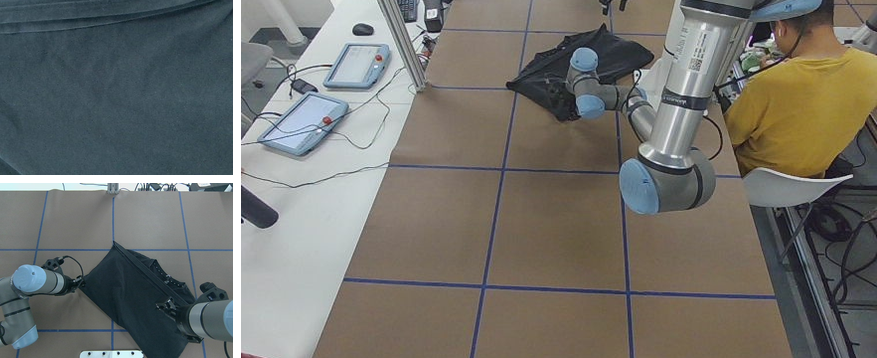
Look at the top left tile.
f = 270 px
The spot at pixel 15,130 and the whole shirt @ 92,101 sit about 12.2cm from each other.
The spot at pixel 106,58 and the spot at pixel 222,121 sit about 17.1cm from each other.
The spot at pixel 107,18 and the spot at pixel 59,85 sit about 11.3cm from each other.
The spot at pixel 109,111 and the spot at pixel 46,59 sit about 11.4cm from each other.
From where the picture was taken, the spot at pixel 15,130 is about 38.1cm away.
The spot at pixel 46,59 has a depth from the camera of 37.0cm.
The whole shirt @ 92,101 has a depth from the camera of 37.1cm.
